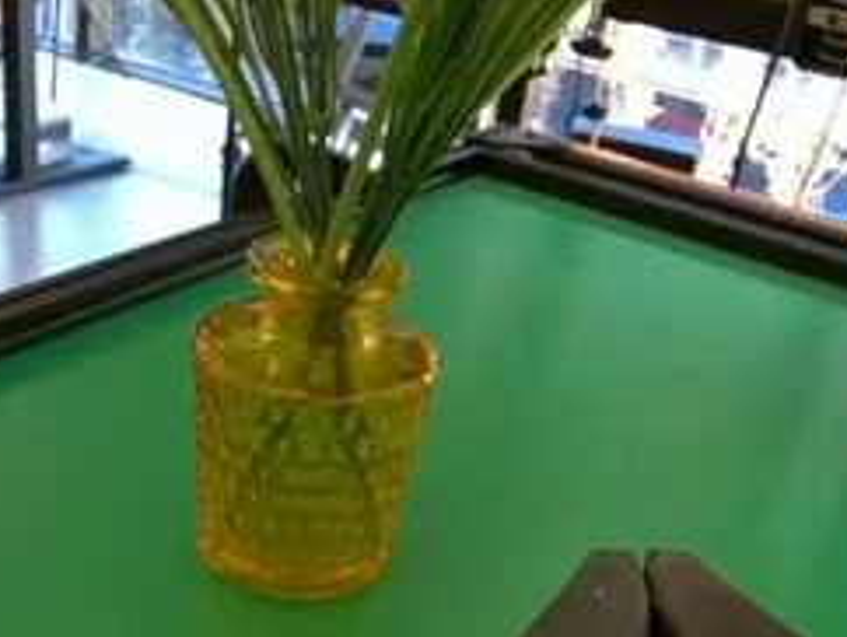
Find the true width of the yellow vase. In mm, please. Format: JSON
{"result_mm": 64}
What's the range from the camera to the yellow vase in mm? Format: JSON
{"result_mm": 316}
